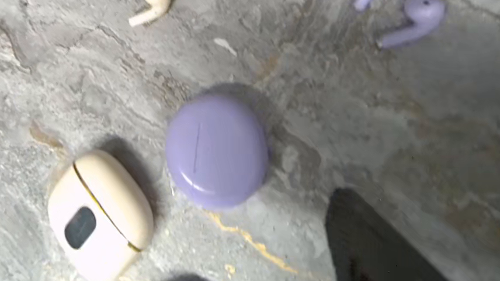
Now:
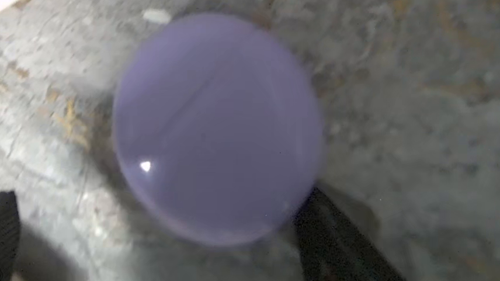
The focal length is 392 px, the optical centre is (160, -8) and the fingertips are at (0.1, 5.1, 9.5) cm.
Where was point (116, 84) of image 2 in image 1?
[193, 74]
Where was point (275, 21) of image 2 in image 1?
[281, 54]
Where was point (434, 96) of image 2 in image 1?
[353, 101]
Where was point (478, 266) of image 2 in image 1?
[365, 185]
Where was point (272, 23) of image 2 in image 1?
[280, 55]
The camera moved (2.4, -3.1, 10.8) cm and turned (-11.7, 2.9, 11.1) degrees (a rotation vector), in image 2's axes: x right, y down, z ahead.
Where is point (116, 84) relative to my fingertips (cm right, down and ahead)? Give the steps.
Match in image 1: (193, 74)
Lens distortion: small
Without the rotation = (193, 74) rotated by (11.7, -2.9, -11.1) degrees = (180, -13)
Shift in y = -13 - 84 = -97 px
Pixels from centre = -13 - (-8) = -5 px
Depth = (focal length · move down - pixels from centre · move ahead) / shift = (392 · (-3.1) - (-5) · 10.8) / (-97) = (-1215.2 - (-54)) / (-97) = -1161.2 / (-97) = 12.0 cm
Right of the camera ≈ -1.4 cm
Down from the camera ≈ 2.6 cm
Offset = (right, down, depth) - fingertips = (-1.4, 2.6, 12.0) - (0.1, 5.1, 9.5) = (-1.5, -2.5, 2.5) cm
Between the fingers? no
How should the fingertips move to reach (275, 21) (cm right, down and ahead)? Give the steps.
Match in image 1: (281, 54)
Lens distortion: small, but non-square pixels can throw off triangulation
Depth ≈ 10.4 cm
Right of the camera = (x - centre x) · depth / focal length = (275 - 160) · 10.4 / 392 = 3.1 cm
Down from the camera = (y - centre y) · depth / focal length = (21 - (-8)) · 10.4 / 392 = 0.8 cm
Offset = (right, down, depth) - fingertips = (3.1, 0.8, 10.4) - (0.1, 5.1, 9.5) = (3.0, -4.3, 0.9) cm
Between the fingers? no
